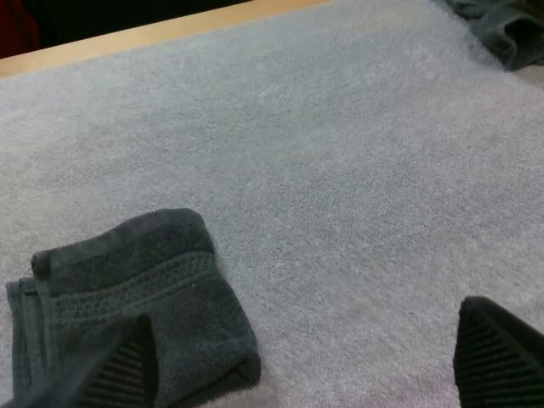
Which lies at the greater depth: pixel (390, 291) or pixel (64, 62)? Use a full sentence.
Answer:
Between pixel (390, 291) and pixel (64, 62), the one lying at greater depth is pixel (64, 62).
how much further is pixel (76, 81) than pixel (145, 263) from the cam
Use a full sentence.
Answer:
In this image, pixel (76, 81) is behind pixel (145, 263) by roughly 0.230 m.
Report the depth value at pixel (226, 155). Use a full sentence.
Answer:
Pixel (226, 155) lies at roughly 0.490 m from the camera.
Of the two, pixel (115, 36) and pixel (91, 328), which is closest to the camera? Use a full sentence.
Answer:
Weighing pixel (115, 36) against pixel (91, 328) for camera distance, the nearer is pixel (91, 328).
